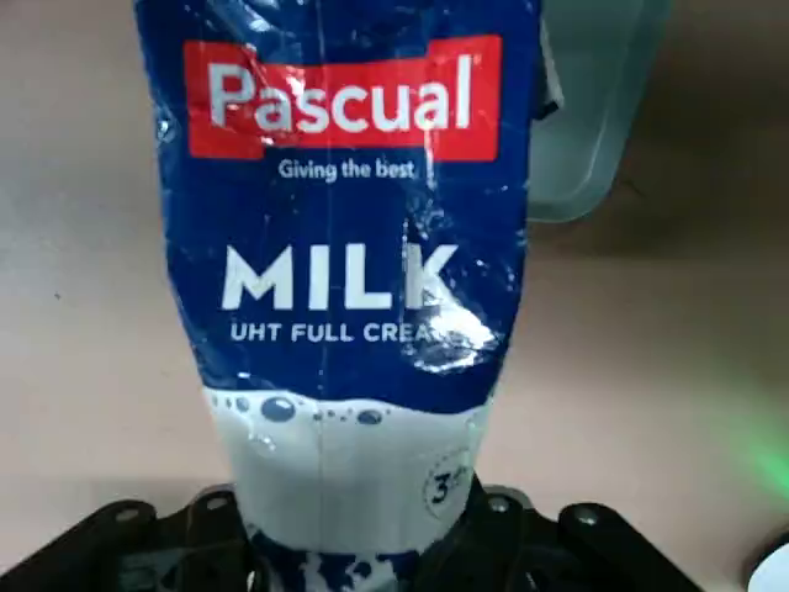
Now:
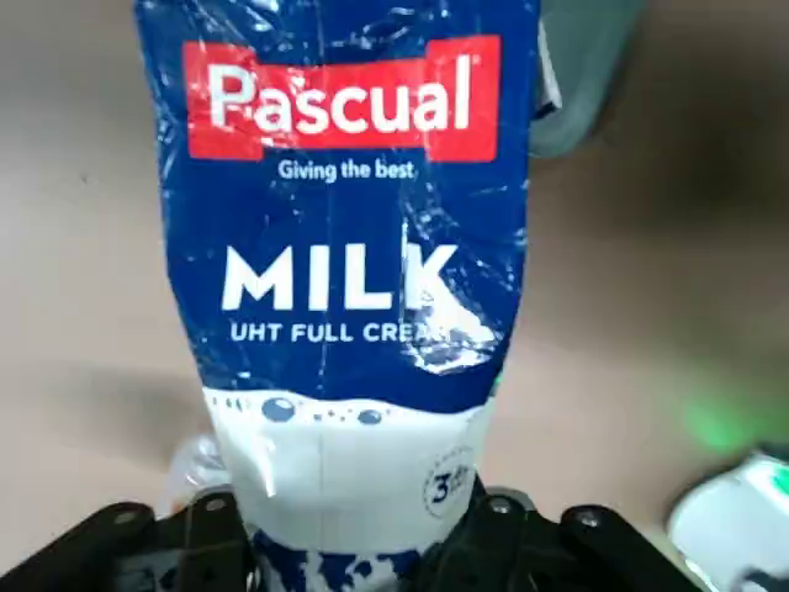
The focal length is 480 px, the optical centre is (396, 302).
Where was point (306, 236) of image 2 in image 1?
moved
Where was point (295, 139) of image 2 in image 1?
moved
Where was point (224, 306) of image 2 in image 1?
moved
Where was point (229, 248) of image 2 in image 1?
moved
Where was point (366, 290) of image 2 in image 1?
moved
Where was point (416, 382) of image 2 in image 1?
moved
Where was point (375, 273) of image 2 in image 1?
moved
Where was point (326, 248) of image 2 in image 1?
moved
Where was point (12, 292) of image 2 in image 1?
[1, 415]
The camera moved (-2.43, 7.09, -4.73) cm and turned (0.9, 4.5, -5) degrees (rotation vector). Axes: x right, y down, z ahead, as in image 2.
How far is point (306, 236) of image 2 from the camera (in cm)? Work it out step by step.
Match in image 1: it moved, so can't triangulate
Estimated depth ~ 7.4 cm
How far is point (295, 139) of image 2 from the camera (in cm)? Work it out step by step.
Match in image 1: it moved, so can't triangulate
Estimated depth ~ 7.1 cm
